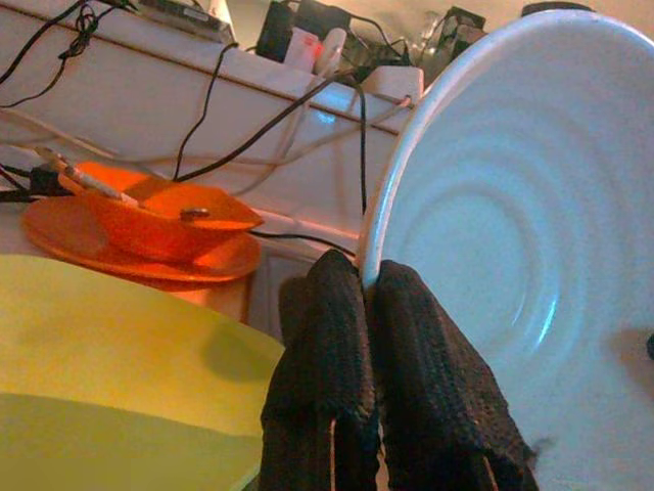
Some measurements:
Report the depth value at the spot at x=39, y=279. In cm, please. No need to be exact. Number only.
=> 28
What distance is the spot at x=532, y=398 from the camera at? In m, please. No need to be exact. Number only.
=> 0.15
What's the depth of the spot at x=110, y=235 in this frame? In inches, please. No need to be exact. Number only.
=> 14
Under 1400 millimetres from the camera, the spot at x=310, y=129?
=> yes
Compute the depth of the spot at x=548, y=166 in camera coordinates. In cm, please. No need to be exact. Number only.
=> 15
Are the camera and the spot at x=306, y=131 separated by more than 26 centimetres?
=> yes
